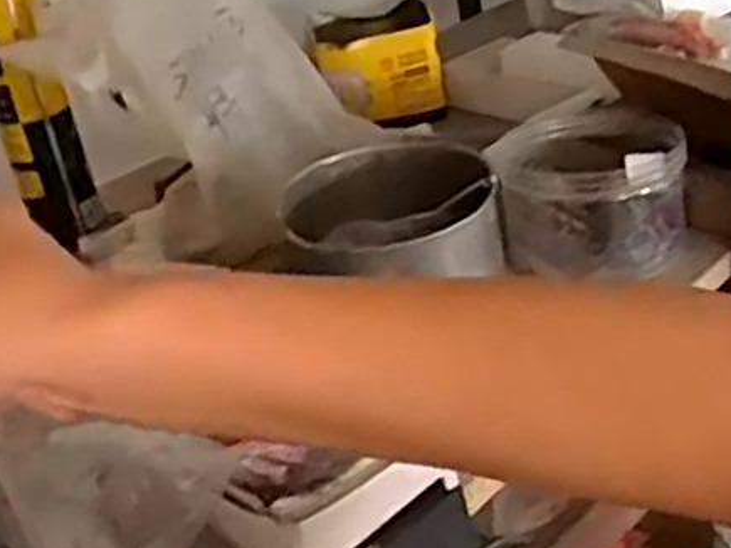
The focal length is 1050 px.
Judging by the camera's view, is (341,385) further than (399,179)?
No

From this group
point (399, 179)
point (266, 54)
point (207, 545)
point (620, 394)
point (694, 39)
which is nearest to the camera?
point (620, 394)

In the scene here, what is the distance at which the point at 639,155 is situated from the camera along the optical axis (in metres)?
0.663

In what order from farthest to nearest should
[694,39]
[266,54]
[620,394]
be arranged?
1. [694,39]
2. [266,54]
3. [620,394]

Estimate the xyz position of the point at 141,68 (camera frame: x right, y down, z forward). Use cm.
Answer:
(-14.9, -13.8, 70.8)

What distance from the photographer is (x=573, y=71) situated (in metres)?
0.824

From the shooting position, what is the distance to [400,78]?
905mm

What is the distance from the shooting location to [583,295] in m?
0.297

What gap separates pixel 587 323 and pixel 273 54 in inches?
20.11

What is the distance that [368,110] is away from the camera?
3.000 feet

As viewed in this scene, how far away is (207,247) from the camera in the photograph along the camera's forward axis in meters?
0.739

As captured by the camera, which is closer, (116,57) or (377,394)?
(377,394)

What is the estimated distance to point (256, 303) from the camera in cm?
30.8

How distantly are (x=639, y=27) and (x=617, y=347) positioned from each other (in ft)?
2.162

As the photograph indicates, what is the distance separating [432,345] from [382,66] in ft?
2.045

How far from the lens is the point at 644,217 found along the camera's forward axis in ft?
2.045

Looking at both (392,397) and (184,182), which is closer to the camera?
(392,397)

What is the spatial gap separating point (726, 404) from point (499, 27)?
896mm

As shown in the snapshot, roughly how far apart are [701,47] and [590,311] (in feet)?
1.998

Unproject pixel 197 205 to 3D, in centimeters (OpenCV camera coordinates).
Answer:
(-11.5, -4.7, 72.8)

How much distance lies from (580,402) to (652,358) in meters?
0.026

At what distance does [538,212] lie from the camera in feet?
2.115

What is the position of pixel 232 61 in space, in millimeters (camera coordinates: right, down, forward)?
(-92, -149, 736)
